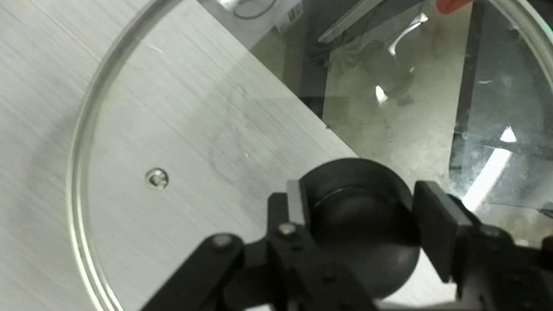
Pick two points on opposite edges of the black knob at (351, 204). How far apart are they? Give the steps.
Real size ≈ 5.3 cm
Opposite edges: (315, 168), (415, 266)
Size in pixels = √((415 − 315)² + (266 − 168)²) = 140 px
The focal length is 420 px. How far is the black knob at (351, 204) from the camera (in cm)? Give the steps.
Distance = focal length × real size ÷ size in pixels = 420 × 5.3 ÷ 140 = 15.9 cm
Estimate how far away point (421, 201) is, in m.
0.164
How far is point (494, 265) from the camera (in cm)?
10.4
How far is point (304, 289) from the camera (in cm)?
9.5
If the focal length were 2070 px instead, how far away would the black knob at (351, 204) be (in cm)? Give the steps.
Distance = focal length × real size ÷ size in pixels = 2070 × 5.3 ÷ 140 = 78.4 cm
